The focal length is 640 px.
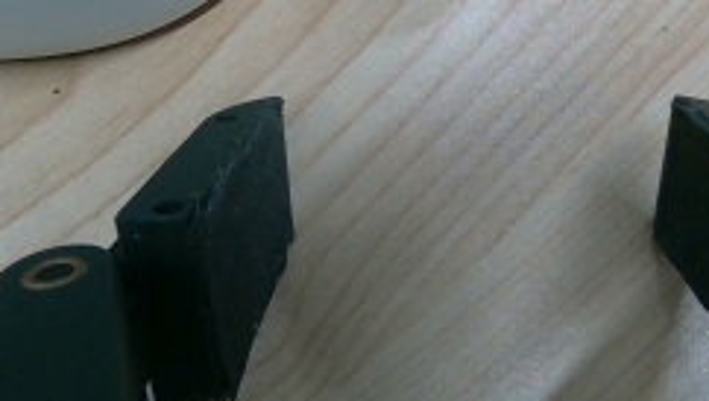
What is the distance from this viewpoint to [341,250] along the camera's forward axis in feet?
0.351

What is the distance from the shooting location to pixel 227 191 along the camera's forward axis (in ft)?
0.248

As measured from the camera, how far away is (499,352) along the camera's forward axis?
0.320 ft

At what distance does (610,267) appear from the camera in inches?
3.96

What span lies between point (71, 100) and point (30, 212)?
2.2cm

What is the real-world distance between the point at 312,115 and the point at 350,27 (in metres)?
0.021

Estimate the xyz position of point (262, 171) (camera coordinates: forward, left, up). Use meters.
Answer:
(0.085, 0.012, 0.004)

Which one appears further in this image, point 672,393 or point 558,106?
point 558,106

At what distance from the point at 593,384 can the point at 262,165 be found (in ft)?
0.193

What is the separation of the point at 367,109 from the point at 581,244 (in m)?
0.045

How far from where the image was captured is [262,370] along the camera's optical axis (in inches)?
3.97

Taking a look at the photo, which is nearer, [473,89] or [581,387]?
[581,387]

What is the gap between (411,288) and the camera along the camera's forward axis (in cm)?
10.3

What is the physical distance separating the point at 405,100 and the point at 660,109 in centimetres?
4.7

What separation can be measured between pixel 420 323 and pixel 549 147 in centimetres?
3.9

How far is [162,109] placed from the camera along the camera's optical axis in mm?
121

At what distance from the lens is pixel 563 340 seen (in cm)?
9.7

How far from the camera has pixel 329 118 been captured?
11.7 cm

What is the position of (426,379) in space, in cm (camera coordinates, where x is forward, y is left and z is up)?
(9.7, -1.1, -2.7)

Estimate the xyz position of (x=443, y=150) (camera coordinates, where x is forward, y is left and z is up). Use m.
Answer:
(0.112, -0.016, 0.009)

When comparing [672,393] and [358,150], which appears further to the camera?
[358,150]
